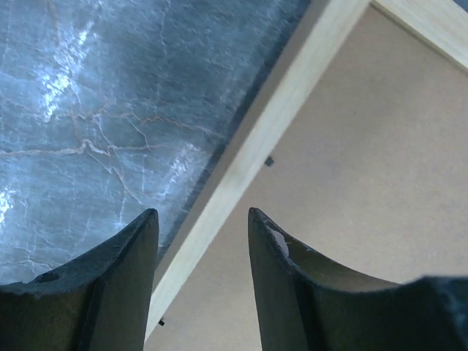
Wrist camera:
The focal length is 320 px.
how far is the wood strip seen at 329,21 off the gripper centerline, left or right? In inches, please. Looks like 2.0 inches right.
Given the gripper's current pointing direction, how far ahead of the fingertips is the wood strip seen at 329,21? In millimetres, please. Roughly 46 millimetres ahead of the tips.
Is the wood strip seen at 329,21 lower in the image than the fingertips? No.
